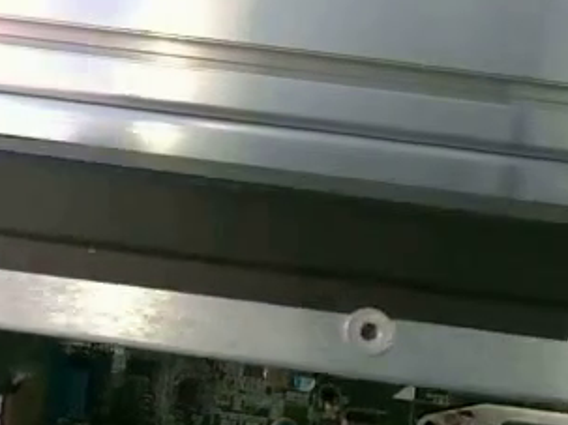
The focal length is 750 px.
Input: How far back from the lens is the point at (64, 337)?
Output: The depth is 0.079m.
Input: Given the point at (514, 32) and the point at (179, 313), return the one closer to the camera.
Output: Pretty sure it's the point at (179, 313).
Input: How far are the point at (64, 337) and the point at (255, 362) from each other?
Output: They're about 0.020m apart.
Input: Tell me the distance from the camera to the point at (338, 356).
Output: About 0.076m from the camera.
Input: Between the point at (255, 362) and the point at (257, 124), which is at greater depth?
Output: The point at (257, 124), by depth.
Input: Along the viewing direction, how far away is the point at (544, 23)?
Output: Looks like 0.242m.
